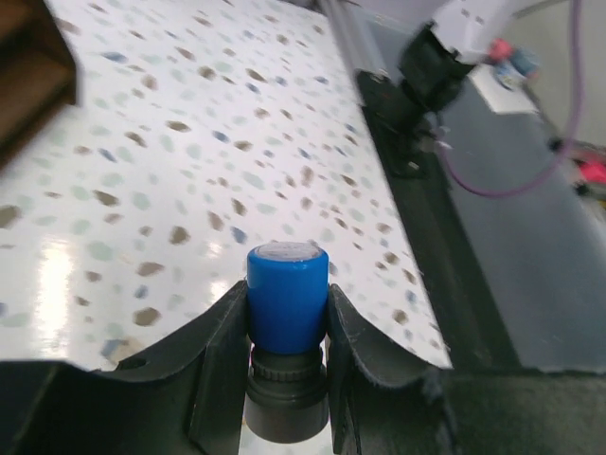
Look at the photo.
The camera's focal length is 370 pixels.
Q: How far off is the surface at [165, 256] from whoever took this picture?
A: Estimated at 32.0 centimetres.
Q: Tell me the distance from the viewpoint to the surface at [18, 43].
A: Approximately 29.1 centimetres.
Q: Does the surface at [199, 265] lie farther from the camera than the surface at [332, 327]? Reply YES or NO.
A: YES
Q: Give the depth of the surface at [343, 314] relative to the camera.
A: About 10.6 centimetres from the camera.
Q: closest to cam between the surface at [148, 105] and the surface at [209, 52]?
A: Closer: the surface at [148, 105]
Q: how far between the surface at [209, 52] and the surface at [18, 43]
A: About 21.5 centimetres.
